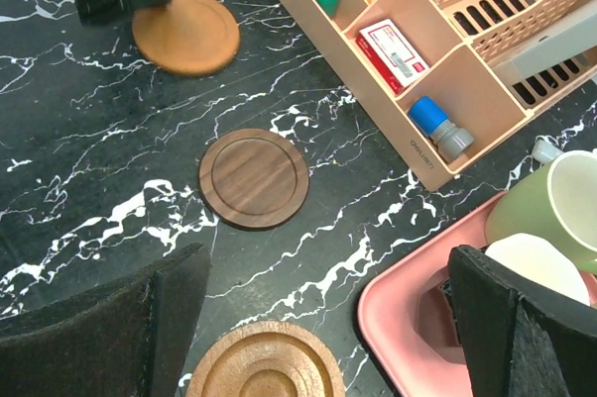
Of the pink tray near (405, 328) and the olive green cup near (577, 203), the object with the larger distance to the gripper's fingertips is the olive green cup.
To reach the ringed coaster near (266, 391), the pink tray near (405, 328) would have to move horizontally in the image, toward the left.
The answer for where the olive green cup near (577, 203) is vertically in the image relative to the ringed coaster near (266, 391) is up.
